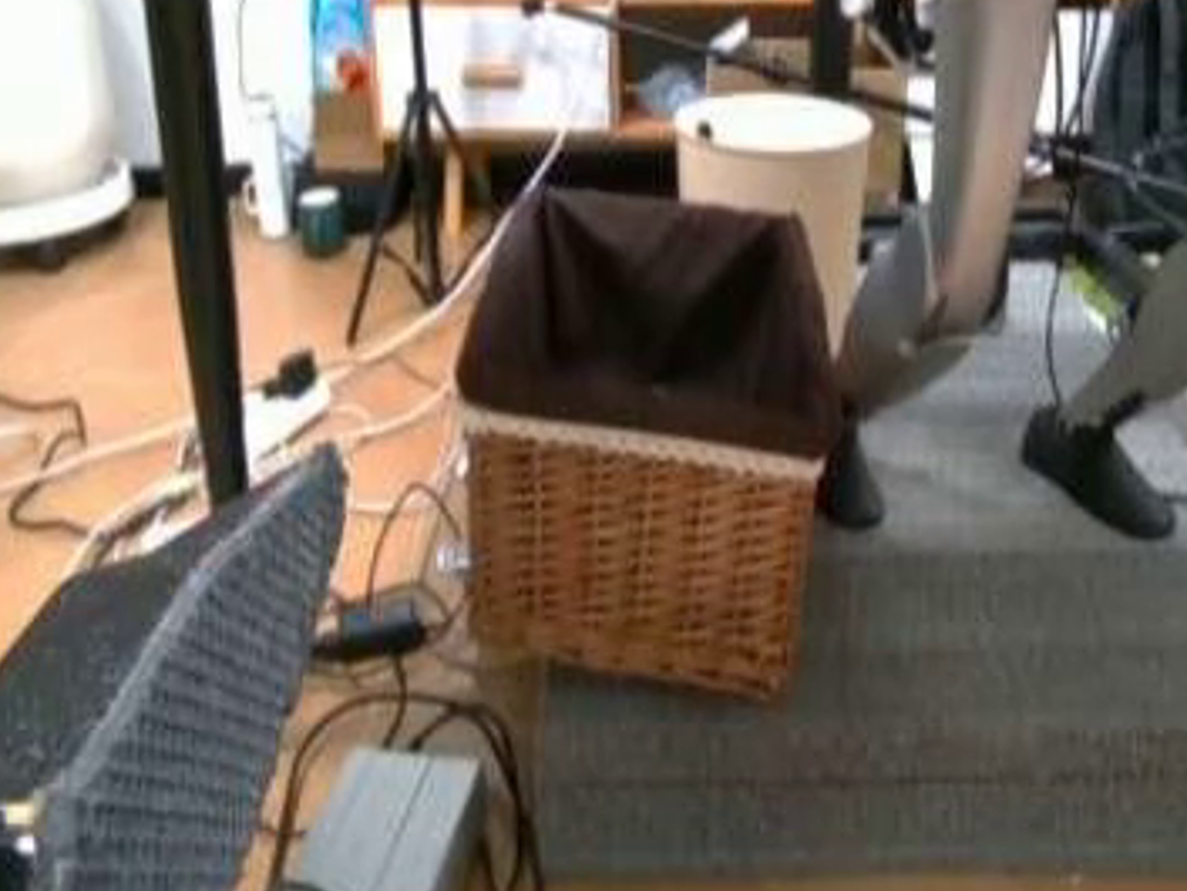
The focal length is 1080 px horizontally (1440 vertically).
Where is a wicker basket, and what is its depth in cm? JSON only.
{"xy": [633, 553], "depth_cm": 93.4}
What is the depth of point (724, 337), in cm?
128.3
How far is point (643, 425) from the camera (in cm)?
88.8
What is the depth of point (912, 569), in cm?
113.6
